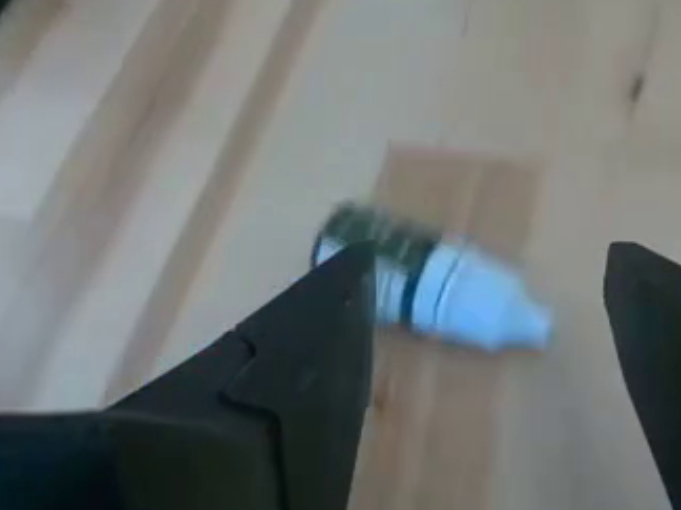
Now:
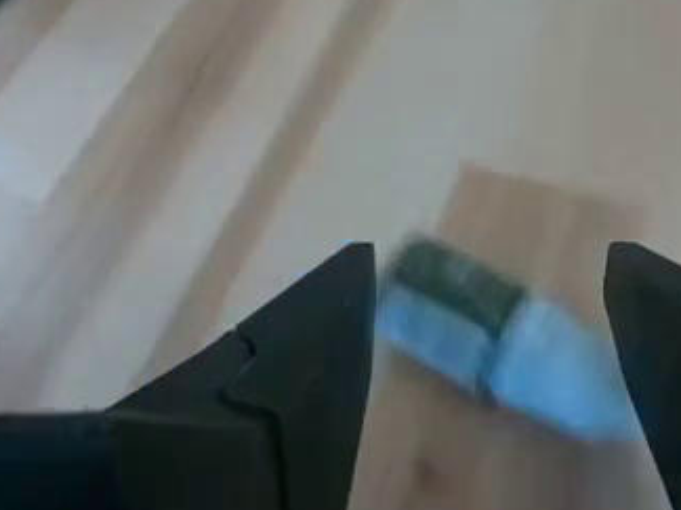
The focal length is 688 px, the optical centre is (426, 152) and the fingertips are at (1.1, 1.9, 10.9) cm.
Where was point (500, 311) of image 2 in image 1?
[421, 256]
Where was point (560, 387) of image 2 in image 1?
[474, 311]
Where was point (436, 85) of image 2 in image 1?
[363, 79]
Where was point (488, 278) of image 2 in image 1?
[410, 230]
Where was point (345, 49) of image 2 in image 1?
[283, 58]
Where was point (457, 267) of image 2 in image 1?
[382, 225]
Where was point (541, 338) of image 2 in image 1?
[457, 273]
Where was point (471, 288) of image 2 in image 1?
[396, 240]
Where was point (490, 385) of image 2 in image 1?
[416, 317]
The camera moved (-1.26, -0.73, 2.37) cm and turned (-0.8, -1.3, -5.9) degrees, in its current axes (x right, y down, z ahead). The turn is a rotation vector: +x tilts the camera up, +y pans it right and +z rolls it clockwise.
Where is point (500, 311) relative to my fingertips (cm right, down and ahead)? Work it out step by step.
Match in image 1: (421, 256)
Lens distortion: small
Without the rotation = (421, 256) rotated by (0.8, 1.3, 5.9) degrees = (426, 246)
Parallax in x = 426 − 500 = -74 px
Pixels from centre = 426 − 426 = 0 px
Depth = (focal length × move right − pixels from centre × move ahead) ÷ parallax = (688 × (-1.26) − 0 × 2.37) ÷ (-74) = (-866.88 − 0) ÷ (-74) = -866.88 ÷ (-74) = 11.7 cm
Right of the camera = (x − centre x) × depth ÷ focal length = (500 − 426) × 11.7 ÷ 688 = 1.3 cm
Down from the camera = (y − centre y) × depth ÷ focal length = (311 − 152) × 11.7 ÷ 688 = 2.7 cm
From the fingertips = (right, down, depth) − fingertips = (1.3, 2.7, 11.7) − (1.1, 1.9, 10.9) = (0.2, 0.8, 0.8) cm
Between the fingers? maybe
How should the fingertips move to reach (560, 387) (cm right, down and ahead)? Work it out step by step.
Match in image 1: (474, 311)
Lens distortion: small
Without the rotation = (474, 311) rotated by (0.8, 1.3, 5.9) degrees = (473, 306)
Parallax in x = 473 − 560 = -87 px
Pixels from centre = 473 − 426 = 47 px
Depth = (focal length × move right − pixels from centre × move ahead) ÷ parallax = (688 × (-1.26) − 47 × 2.37) ÷ (-87) = (-866.88 − 111.39) ÷ (-87) = -978.27 ÷ (-87) = 11.2 cm
Right of the camera = (x − centre x) × depth ÷ focal length = (560 − 426) × 11.2 ÷ 688 = 2.2 cm
Down from the camera = (y − centre y) × depth ÷ focal length = (387 − 152) × 11.2 ÷ 688 = 3.8 cm
From the fingertips = (right, down, depth) − fingertips = (2.2, 3.8, 11.2) − (1.1, 1.9, 10.9) = (1.1, 1.9, 0.3) cm
Between the fingers? no
